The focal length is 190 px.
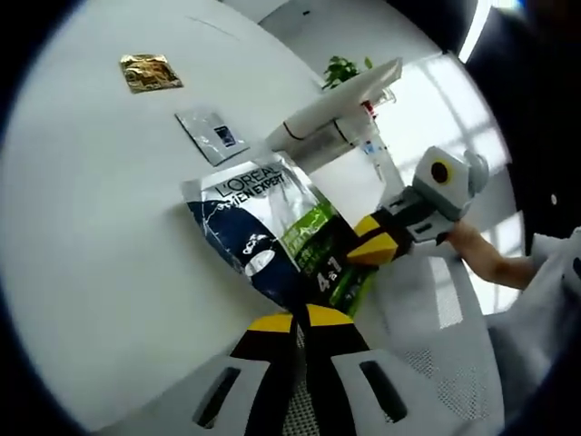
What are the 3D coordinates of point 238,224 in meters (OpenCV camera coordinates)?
(-0.034, 0.004, 0.112)

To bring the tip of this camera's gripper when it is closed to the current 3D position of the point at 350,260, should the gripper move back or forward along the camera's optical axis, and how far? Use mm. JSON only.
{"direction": "forward", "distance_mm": 43}

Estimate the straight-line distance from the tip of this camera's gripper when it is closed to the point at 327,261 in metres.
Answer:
0.044

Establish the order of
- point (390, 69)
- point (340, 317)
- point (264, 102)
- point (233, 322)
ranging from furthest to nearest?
point (264, 102) > point (390, 69) > point (233, 322) > point (340, 317)

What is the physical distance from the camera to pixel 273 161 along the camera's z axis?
0.533ft

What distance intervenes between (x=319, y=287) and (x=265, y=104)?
27.6 centimetres

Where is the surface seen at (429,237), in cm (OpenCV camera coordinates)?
(13.5, 2.0, 15.7)

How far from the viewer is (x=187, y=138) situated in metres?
0.131

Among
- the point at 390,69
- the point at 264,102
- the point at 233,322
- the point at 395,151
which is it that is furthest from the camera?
the point at 395,151

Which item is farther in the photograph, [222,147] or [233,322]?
[222,147]

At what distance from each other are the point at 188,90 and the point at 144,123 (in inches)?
2.95

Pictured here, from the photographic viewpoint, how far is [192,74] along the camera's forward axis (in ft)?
0.508

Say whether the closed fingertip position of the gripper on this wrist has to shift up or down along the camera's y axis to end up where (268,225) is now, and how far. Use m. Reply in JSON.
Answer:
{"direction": "up", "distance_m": 0.045}

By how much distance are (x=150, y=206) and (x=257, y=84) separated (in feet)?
0.960

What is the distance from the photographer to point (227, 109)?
0.607ft

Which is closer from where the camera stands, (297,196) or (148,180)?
(148,180)

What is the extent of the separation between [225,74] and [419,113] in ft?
8.283

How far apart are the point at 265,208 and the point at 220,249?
1.77 inches

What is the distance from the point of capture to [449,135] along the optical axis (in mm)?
1660

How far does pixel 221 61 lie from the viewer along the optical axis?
0.213 metres

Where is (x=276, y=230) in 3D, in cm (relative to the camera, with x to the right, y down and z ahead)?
(-1.2, 0.9, 13.3)

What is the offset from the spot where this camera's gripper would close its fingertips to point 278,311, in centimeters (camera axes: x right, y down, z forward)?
(-1.1, 2.5, 1.9)

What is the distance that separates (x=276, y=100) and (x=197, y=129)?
22.6 centimetres

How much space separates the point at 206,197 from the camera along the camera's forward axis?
4.14 inches

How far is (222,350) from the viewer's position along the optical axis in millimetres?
94

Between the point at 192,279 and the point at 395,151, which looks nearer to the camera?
the point at 192,279

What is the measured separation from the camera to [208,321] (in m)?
0.097
